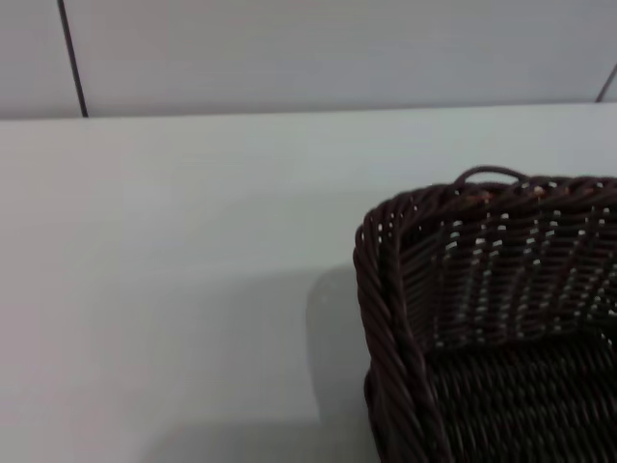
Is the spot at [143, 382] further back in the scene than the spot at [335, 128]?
No

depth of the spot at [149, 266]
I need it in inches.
15.2 inches

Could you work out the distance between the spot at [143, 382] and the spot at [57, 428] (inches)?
1.9 inches

